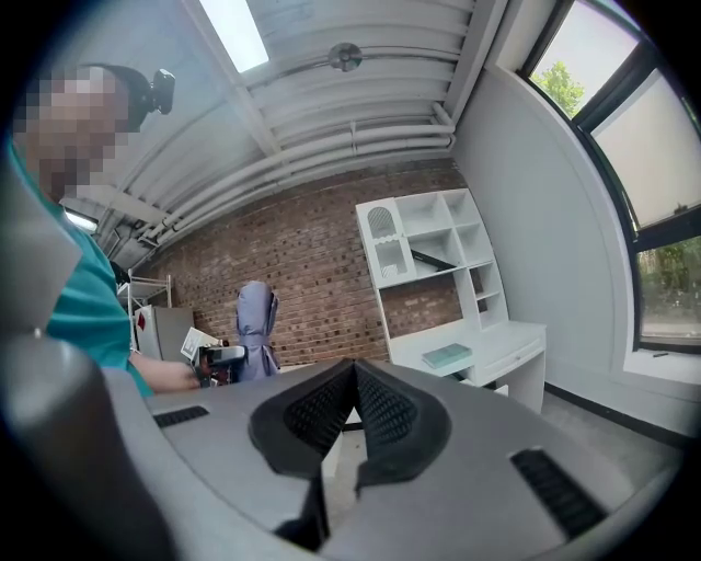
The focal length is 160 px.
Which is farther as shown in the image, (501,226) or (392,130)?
(501,226)

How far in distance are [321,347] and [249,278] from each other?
1017 millimetres

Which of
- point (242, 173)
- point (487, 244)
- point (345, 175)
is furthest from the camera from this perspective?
point (345, 175)

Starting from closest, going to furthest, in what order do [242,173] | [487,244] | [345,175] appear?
[487,244] → [242,173] → [345,175]

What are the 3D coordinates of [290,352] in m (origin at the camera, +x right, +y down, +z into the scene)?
(-0.597, 0.668, 1.435)

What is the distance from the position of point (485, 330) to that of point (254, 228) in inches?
92.41

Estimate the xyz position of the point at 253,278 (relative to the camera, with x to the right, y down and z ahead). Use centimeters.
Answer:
(-103.1, -2.3, 154.9)

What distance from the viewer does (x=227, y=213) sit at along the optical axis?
168.7 cm

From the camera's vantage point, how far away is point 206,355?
26.1cm

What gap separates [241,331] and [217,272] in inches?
74.81

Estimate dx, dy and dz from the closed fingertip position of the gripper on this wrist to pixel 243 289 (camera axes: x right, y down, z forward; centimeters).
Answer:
(-23.1, -3.4, 21.2)

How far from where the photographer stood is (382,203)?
117.7cm

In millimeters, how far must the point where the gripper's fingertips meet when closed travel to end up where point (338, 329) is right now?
1378

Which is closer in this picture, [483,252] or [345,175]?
[483,252]

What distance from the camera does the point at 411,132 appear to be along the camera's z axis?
112.7cm

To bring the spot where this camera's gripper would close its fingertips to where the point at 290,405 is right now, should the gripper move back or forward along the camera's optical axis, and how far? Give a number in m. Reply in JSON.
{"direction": "back", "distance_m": 0.053}

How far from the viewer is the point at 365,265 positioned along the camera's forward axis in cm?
146.5

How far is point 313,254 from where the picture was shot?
1.51m

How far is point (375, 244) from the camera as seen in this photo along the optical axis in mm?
1144

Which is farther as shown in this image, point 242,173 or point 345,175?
point 345,175

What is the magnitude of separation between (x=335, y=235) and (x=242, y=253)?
1.05 metres

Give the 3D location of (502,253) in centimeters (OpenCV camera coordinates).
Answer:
(142.5, -26.5, 128.6)

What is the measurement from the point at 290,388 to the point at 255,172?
5.890ft

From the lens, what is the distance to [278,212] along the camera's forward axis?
1608 mm

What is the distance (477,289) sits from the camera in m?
1.33

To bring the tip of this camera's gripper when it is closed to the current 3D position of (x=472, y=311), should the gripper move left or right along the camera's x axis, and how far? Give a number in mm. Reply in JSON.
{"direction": "right", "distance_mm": 918}

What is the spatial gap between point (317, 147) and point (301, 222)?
71.1 centimetres
